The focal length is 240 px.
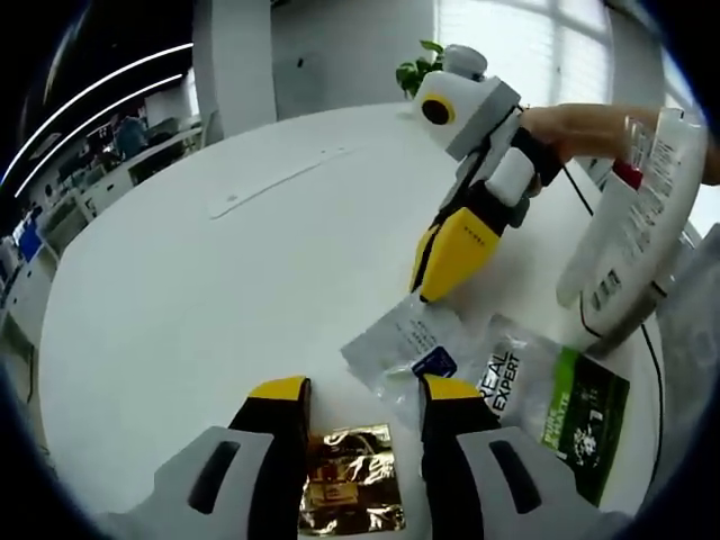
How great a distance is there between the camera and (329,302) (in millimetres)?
164

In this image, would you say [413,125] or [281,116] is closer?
[413,125]

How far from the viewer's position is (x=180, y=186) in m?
0.360

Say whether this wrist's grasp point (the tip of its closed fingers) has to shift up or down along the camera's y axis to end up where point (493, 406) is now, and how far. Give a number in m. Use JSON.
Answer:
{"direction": "down", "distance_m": 0.026}

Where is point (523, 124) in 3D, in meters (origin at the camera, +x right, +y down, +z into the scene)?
(0.103, -0.095, 0.107)

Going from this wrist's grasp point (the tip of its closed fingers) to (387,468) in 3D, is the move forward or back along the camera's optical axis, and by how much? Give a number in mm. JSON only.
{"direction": "back", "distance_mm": 37}

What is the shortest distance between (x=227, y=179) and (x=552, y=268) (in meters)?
0.483

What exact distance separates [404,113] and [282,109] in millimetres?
2753

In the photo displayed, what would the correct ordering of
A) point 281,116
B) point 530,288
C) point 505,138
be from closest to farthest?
point 505,138 → point 530,288 → point 281,116

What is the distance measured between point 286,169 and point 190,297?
26.7cm

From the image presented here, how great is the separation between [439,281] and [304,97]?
3.368 m

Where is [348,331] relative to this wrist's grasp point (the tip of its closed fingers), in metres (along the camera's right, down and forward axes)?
(-0.008, -0.012, 0.023)

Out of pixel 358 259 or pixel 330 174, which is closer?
pixel 358 259

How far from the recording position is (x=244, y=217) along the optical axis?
9.73 inches

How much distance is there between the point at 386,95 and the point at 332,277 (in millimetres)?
2674

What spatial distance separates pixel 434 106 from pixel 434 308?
144 mm

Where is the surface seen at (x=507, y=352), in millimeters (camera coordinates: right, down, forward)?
(92, 53, 127)

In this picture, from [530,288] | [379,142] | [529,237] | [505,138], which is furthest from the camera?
[379,142]

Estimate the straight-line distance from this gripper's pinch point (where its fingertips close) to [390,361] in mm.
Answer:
19

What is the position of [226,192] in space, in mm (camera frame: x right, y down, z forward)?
(-209, -117, 304)

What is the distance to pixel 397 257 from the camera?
0.196 meters

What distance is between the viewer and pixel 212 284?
0.175m

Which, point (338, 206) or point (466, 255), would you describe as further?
point (338, 206)

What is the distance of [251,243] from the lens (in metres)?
0.212

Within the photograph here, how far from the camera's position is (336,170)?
0.335 meters

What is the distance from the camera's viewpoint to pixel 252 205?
0.268 metres

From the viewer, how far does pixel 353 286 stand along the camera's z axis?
0.174 meters
